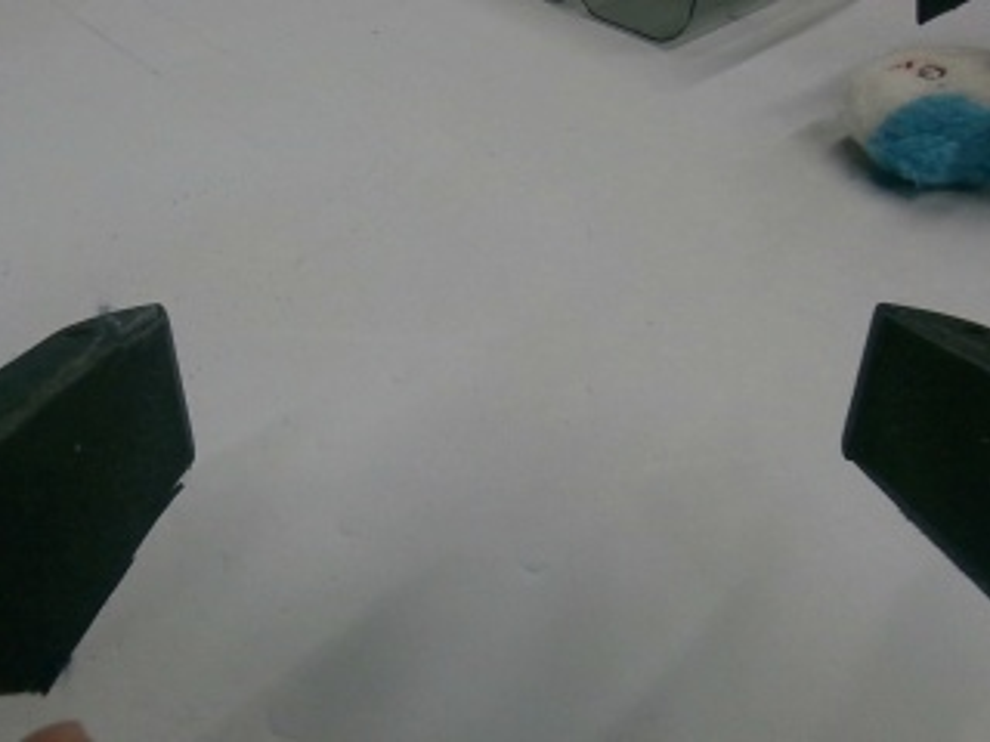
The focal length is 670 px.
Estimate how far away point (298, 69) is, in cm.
26.6
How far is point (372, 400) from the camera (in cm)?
15.5
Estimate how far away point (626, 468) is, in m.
0.147
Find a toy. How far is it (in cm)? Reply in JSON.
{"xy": [948, 112], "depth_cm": 21.0}
